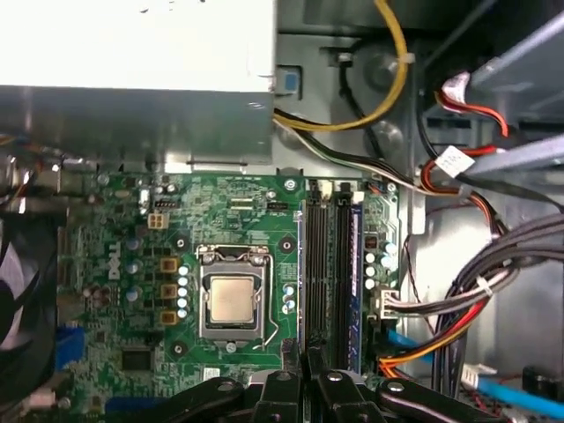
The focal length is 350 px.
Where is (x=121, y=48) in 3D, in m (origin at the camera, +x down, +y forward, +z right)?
(-0.052, 0.106, -0.049)

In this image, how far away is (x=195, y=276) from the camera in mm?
246

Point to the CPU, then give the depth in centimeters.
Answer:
(231,300), 24.2 centimeters

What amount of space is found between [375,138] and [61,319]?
0.255m

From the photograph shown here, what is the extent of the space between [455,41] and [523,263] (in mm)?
138

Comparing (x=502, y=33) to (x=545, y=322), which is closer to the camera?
(x=502, y=33)

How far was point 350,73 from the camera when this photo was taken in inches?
10.34

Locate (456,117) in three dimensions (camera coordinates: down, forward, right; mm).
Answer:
(-74, 258, 131)

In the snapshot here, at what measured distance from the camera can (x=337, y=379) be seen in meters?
0.101

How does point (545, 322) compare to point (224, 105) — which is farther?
point (545, 322)

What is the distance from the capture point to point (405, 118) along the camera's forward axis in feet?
0.863

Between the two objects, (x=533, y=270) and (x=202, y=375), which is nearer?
(x=202, y=375)

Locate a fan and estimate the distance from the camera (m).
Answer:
(18,308), 0.178 m

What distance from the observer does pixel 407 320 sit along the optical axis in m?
0.261

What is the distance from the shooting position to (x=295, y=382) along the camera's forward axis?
101mm

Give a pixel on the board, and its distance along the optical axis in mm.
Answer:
(115, 256), 246 mm

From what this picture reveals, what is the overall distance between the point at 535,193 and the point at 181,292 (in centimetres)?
22.2

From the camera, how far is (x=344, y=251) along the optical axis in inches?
9.67

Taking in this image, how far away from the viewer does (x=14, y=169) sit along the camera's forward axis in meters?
0.202

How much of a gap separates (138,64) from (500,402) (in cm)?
26.1
